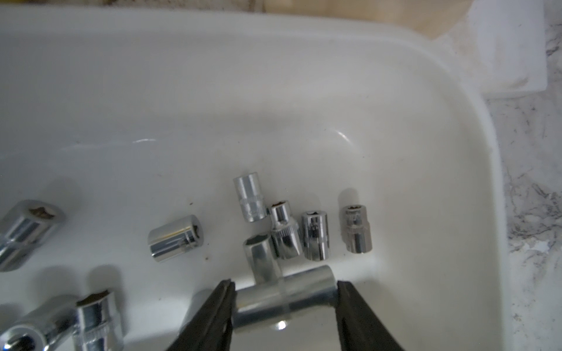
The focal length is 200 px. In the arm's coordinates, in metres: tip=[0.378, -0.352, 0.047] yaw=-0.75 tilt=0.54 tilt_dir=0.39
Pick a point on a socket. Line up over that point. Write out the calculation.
Socket: at (285, 296)
Going straight down, the gripper lands at: (283, 290)
Gap right in the picture ≈ -0.003 m
Gap up in the picture ≈ 0.006 m (measured parallel to the ground, though from here the point appears below the landing spot)
Picture right, in the arm's axes = (cos(yaw), sin(yaw)) = (cos(-0.75), sin(-0.75)) = (0.732, -0.682)
Picture up, in the arm's axes = (-sin(yaw), cos(yaw)) = (0.682, 0.732)
Move = gap right · picture right + gap up · picture up = -0.003 · (0.732, -0.682) + 0.006 · (0.682, 0.732) = (0.002, 0.006) m
Goal = tip + move = (0.378, -0.352) + (0.002, 0.006) = (0.380, -0.346) m
Length of the move = √(0.002² + 0.006²) = 0.006 m
Already lined up (within 0.02 m)? 0.006 < 0.02, so yes
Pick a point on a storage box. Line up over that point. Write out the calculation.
Storage box: at (483, 158)
Going straight down, the gripper lands at: (283, 290)
Gap right in the picture ≈ 0.066 m
Gap up in the picture ≈ 0.056 m
Picture right, in the arm's axes = (cos(yaw), sin(yaw)) = (cos(-0.75), sin(-0.75)) = (0.732, -0.682)
Picture up, in the arm's axes = (-sin(yaw), cos(yaw)) = (0.682, 0.732)
Move = gap right · picture right + gap up · picture up = 0.066 · (0.732, -0.682) + 0.056 · (0.682, 0.732) = (0.087, -0.004) m
Goal = tip + move = (0.378, -0.352) + (0.087, -0.004) = (0.465, -0.356) m
Length of the move = √(0.087² + (-0.004)²) = 0.087 m
Already lined up (within 0.02 m)? 0.087 ≥ 0.02, so no
